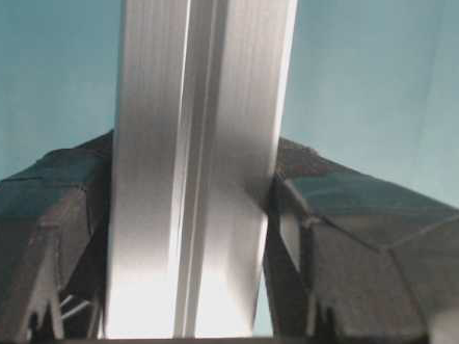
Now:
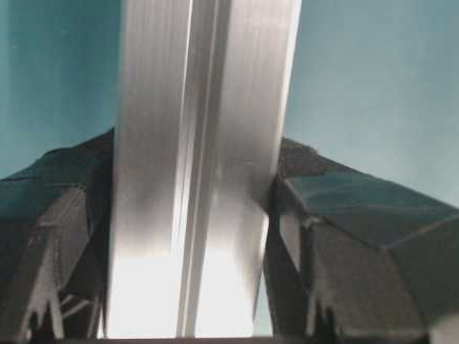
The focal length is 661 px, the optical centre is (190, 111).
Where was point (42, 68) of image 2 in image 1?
[92, 0]
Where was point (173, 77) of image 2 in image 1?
moved
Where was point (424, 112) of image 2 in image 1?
[307, 27]
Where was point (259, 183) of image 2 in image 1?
moved
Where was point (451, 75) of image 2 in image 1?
[320, 5]
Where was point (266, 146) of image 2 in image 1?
moved
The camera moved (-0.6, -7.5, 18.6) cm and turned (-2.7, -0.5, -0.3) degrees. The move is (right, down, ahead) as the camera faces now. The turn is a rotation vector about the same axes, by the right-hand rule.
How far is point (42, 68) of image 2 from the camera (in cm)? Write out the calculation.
Match in image 1: (92, 0)
Lens distortion: small
Corrected for the turn = (92, 0) rotated by (2.7, 0.5, 0.3) degrees = (98, -33)
Parallax in y = -33 - 68 = -101 px
Pixels from centre = -33 - 111 = -144 px
Depth = (focal length × move down - pixels from centre × move ahead) / parallax = (661 × (-7.5) - (-144) × 18.6) / (-101) = (-4957.5 - (-2678.4)) / (-101) = -2279.1 / (-101) = 22.6 cm
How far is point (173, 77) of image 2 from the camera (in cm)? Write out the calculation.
Match in image 1: it moved, so can't triangulate
Depth by eye ≈ 11.5 cm
